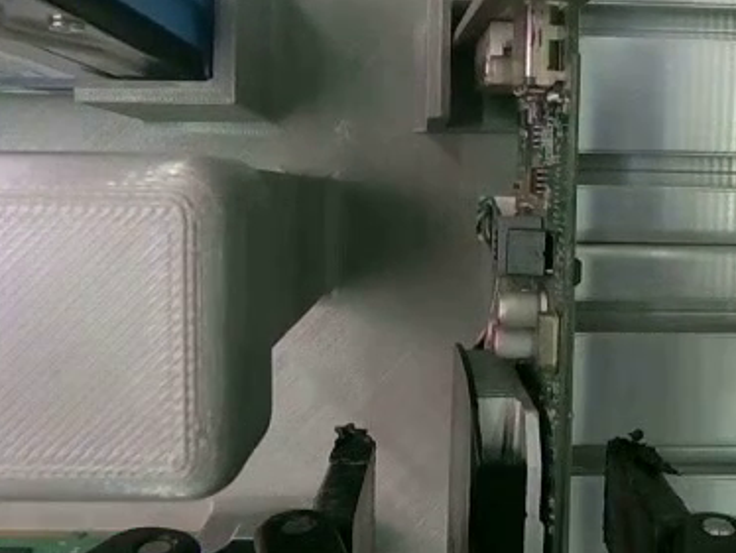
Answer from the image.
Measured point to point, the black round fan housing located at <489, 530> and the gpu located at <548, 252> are 47 mm apart.
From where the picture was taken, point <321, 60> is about 198 mm away.
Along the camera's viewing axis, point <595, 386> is 209 mm out.
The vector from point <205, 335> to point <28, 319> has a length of 14 mm.
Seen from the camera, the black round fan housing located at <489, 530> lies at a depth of 130 mm.
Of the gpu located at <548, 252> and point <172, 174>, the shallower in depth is point <172, 174>.
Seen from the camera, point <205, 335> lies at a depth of 64 mm.
